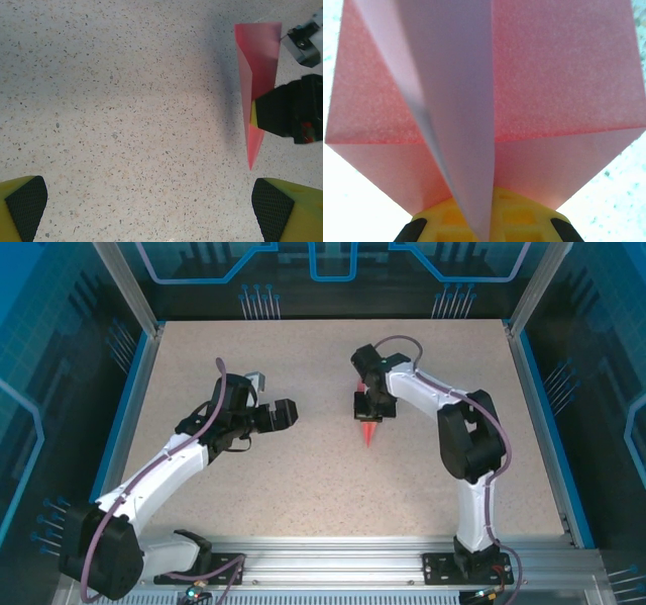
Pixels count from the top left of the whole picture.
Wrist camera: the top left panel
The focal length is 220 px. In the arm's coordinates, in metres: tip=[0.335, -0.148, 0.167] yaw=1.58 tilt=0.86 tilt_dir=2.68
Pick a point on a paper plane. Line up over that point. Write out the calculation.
Paper plane: pixel (256, 70)
Going straight down, the gripper lands at: (80, 176)
Offset right in the picture ~ 0.196 m
Offset up in the picture ~ 0.129 m
Picture right, in the arm's axes = (cos(yaw), sin(yaw)) = (cos(1.58), sin(1.58)) = (-0.009, 1.000)
Picture up, in the arm's axes = (-sin(yaw), cos(yaw)) = (-1.000, -0.009)
Move = offset right * picture right + offset up * picture up = 0.196 * (-0.009, 1.000) + 0.129 * (-1.000, -0.009) = (-0.131, 0.195) m
New position = tip + move = (0.335, -0.148) + (-0.131, 0.195) = (0.204, 0.047) m
Distance to move = sqrt((-0.131)**2 + 0.195**2) = 0.235 m
Lined up already (within 0.02 m)? 0.235 >= 0.02, so no
